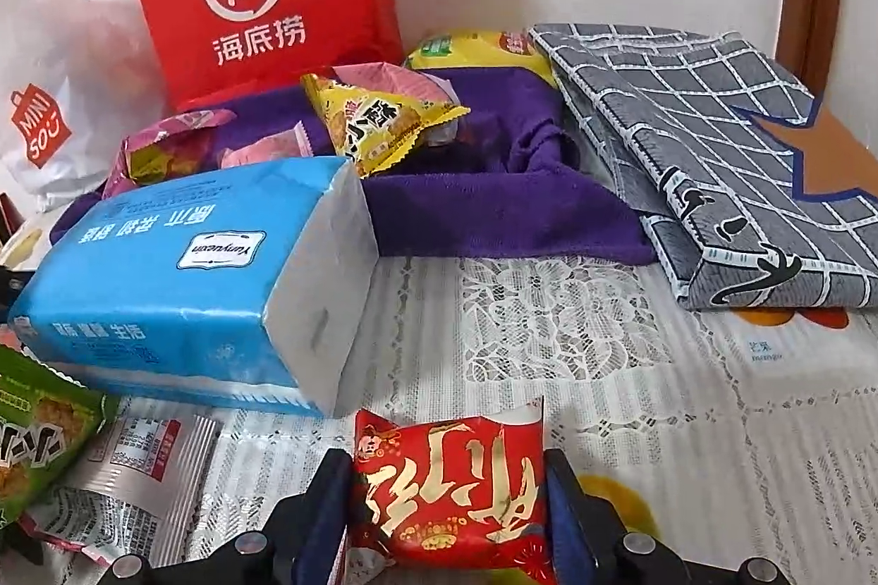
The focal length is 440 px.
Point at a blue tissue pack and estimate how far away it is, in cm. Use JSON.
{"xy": [190, 279], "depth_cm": 10.7}
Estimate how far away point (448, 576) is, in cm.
10.6
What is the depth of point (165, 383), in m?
0.135
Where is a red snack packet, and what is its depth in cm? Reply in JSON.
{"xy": [450, 497], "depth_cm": 9.8}
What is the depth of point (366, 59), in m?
0.304
